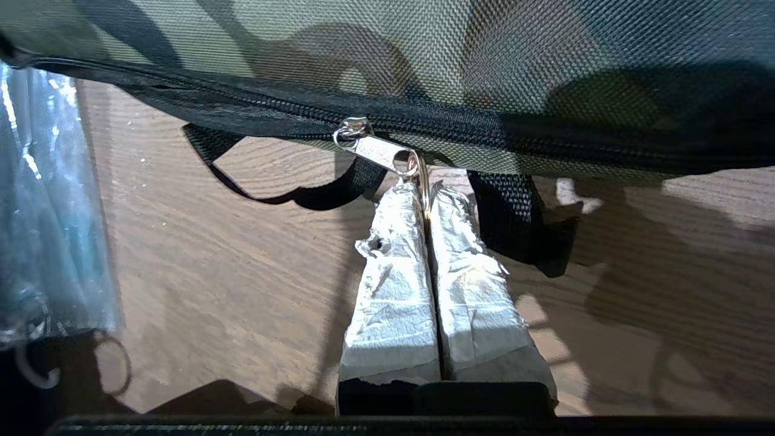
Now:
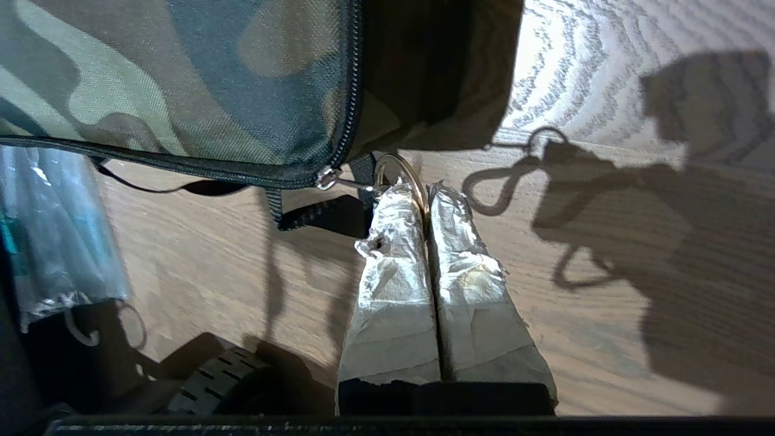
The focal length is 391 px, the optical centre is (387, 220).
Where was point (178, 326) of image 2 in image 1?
[182, 369]
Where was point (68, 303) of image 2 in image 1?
[34, 333]
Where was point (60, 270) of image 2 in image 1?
[32, 290]
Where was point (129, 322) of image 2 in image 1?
[109, 360]
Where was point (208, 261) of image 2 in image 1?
[247, 290]
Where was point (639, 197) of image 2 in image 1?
out of view
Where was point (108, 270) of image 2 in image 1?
[95, 292]
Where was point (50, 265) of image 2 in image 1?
[20, 282]
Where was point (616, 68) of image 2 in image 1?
out of view
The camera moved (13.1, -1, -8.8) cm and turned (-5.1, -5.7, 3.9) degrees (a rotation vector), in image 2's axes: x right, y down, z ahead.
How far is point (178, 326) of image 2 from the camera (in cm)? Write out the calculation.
Match in image 1: (182, 369)
Lens distortion: small
Corrected for the turn = (182, 369) rotated by (5.1, 5.7, -3.9) degrees = (243, 336)
Shift in x = 243 − 178 = 65 px
Pixels from centre = 243 − 387 = -144 px
Depth = (focal length × move right − pixels from centre × move ahead) / shift = (391 × 13.1 − (-144) × (-8.8)) / 65 = (5122.1 − 1267.2) / 65 = 3854.9 / 65 = 59.3 cm
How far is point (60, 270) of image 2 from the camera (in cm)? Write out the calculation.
Match in image 1: (32, 290)
Lens distortion: small
Corrected for the turn = (32, 290) rotated by (5.1, 5.7, -3.9) degrees = (105, 271)
Shift in x = 105 − 60 = 45 px
Pixels from centre = 105 − 387 = -282 px
Depth = (focal length × move right − pixels from centre × move ahead) / shift = (391 × 13.1 − (-282) × (-8.8)) / 45 = (5122.1 − 2481.6) / 45 = 2640.5 / 45 = 58.7 cm
